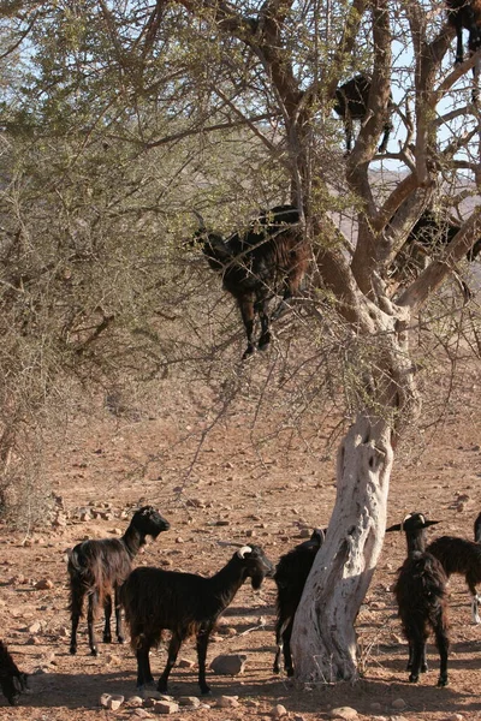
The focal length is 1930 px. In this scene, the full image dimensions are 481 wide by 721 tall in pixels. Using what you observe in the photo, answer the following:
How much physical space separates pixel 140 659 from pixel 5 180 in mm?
8410

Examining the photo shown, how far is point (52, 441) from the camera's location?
23.3m

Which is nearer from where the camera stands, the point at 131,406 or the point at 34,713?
the point at 34,713

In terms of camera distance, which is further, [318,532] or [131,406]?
[131,406]

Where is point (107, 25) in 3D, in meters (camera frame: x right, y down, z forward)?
(-0.92, -2.32, 13.37)

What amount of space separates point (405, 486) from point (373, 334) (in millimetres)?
16136

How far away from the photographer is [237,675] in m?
13.4

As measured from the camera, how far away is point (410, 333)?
58.1ft

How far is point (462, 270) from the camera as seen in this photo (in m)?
13.7

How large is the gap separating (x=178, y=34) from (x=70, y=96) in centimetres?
362

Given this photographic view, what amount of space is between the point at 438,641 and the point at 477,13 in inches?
173

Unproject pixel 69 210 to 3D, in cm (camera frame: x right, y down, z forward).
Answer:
(-161, -141, 1819)

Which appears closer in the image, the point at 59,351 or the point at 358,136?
the point at 358,136

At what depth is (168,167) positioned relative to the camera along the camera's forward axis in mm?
21141

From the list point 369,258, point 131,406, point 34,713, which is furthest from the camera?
point 131,406

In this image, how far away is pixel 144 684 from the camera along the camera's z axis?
12578mm

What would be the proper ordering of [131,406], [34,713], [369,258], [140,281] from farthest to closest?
[131,406] → [140,281] → [369,258] → [34,713]

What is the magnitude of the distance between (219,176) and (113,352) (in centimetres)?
713

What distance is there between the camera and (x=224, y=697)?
11.9m

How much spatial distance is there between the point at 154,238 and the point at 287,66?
3.91 m

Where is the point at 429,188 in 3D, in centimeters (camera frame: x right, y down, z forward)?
(131, -120, 1339)

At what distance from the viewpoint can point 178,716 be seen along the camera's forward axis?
11430mm

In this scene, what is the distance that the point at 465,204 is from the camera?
16.4 meters
